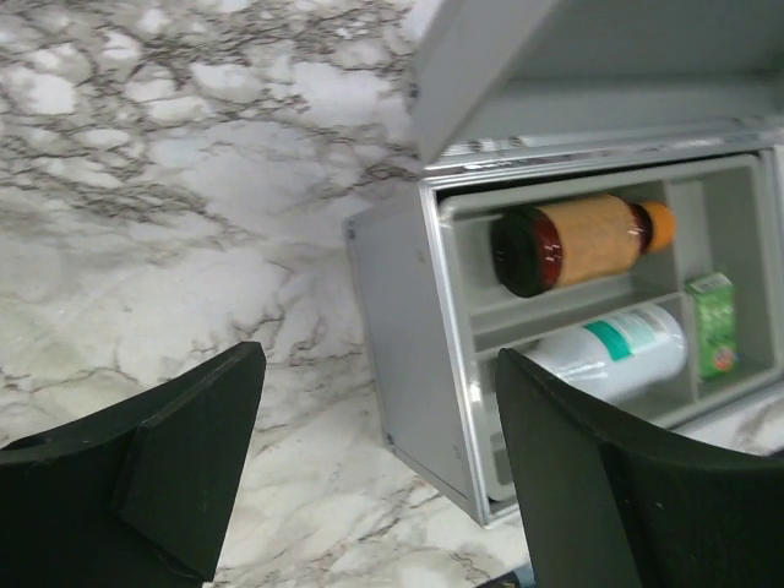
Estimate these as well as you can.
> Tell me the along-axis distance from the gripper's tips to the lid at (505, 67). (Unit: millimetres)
63 mm ahead.
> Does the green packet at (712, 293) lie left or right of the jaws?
It's right for the green packet at (712, 293).
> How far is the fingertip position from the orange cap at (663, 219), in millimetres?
It's 198 mm.
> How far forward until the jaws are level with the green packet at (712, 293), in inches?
About 4.4 in, forward only.
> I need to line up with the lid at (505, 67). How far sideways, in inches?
I'd say 1.5 in right.
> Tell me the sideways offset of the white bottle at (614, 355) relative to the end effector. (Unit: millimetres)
About 115 mm right.
